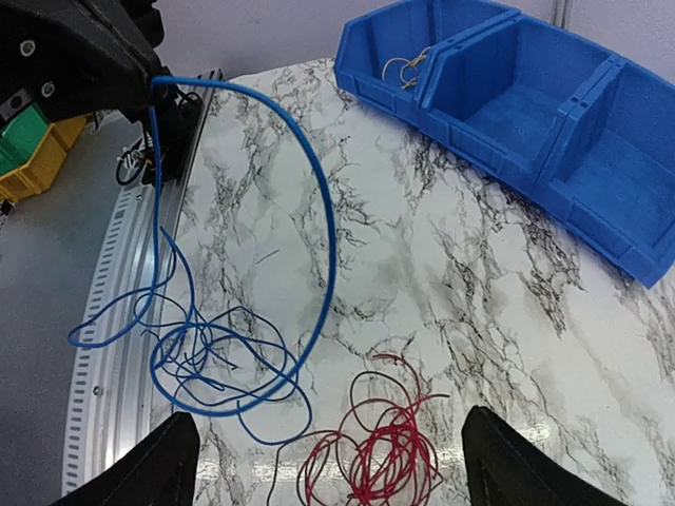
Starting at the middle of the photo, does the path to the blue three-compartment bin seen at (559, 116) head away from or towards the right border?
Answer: towards
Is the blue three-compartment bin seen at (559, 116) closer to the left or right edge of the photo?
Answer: right
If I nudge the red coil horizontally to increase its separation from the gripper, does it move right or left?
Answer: right
